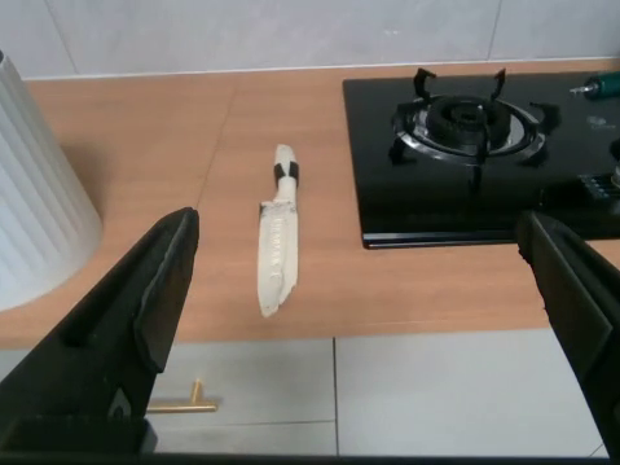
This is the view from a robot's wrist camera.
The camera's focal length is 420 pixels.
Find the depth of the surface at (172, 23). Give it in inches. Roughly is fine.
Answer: Approx. 27 inches
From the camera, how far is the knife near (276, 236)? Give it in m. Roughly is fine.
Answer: Approx. 0.40 meters
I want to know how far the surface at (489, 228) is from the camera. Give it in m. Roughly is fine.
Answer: Approx. 0.41 meters
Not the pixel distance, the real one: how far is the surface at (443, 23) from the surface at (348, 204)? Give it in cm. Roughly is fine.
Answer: Approx. 42 centimeters
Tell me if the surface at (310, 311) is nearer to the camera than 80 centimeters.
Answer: Yes
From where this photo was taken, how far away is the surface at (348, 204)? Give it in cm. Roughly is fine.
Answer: Approx. 45 centimeters
